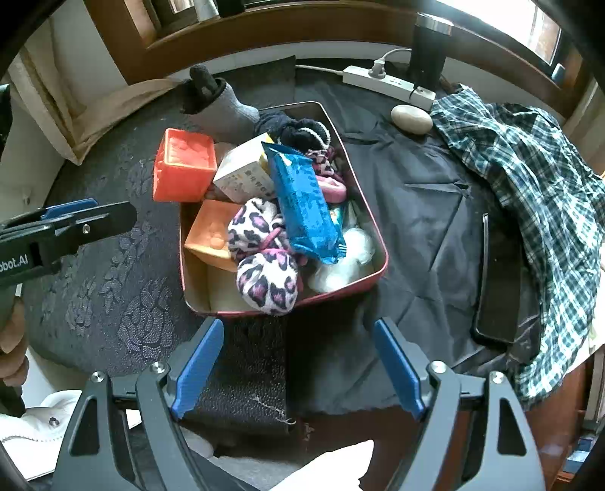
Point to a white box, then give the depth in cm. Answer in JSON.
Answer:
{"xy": [244, 174], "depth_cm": 18.5}

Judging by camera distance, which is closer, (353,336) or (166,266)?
(353,336)

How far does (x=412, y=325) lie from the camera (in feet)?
0.71

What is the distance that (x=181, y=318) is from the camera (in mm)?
240

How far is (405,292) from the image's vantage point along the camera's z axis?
0.755 feet

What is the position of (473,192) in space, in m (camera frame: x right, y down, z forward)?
(0.258, -0.096, 0.263)

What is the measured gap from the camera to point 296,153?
0.19 metres

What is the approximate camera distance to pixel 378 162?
292 millimetres

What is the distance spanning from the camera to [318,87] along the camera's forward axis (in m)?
0.36

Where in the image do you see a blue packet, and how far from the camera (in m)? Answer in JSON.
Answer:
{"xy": [304, 206], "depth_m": 0.164}

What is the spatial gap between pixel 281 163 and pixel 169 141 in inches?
4.50

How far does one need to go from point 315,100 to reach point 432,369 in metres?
0.43

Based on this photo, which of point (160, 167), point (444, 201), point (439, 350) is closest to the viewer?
point (160, 167)

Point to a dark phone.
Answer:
(499, 280)

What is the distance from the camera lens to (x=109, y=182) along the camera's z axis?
349mm

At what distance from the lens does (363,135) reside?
310 mm

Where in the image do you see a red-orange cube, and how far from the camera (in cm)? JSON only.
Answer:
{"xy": [183, 166], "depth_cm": 17.9}

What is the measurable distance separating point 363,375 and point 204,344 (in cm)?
17.9

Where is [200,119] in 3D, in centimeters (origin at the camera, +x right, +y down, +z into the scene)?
(-10.0, -14.1, 19.3)

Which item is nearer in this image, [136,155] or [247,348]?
[247,348]

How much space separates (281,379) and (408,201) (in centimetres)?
25.5

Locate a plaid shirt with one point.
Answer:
(537,181)

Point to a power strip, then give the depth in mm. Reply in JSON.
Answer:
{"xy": [390, 85], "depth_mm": 333}
